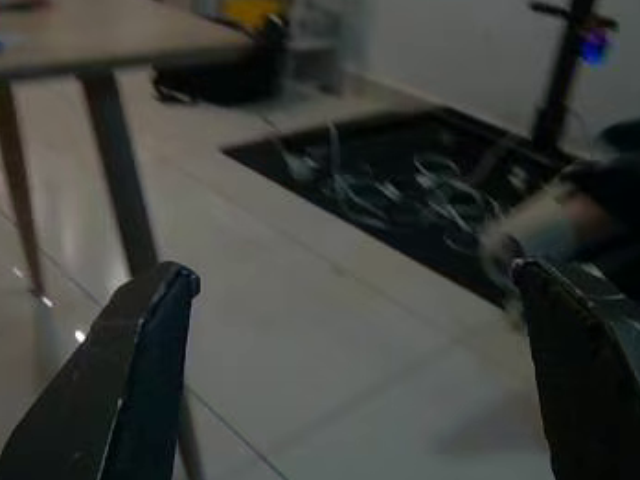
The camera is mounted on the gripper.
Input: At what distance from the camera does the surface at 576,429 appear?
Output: 92 mm
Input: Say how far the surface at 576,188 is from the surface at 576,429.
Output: 920 mm
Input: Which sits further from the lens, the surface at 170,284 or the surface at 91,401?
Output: The surface at 170,284
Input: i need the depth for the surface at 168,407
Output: 93 mm
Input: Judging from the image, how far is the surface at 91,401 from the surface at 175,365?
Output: 22 mm
